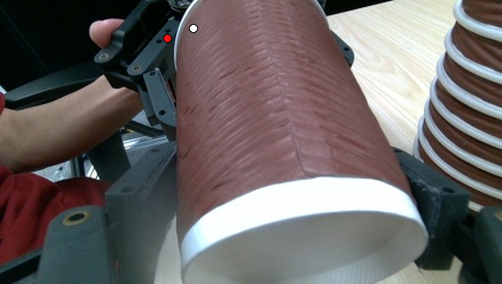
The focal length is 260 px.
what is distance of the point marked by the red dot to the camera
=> It's 143 millimetres away.
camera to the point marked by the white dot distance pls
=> I'd estimate 91 millimetres.
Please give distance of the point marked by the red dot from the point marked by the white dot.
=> Looks like 60 millimetres.
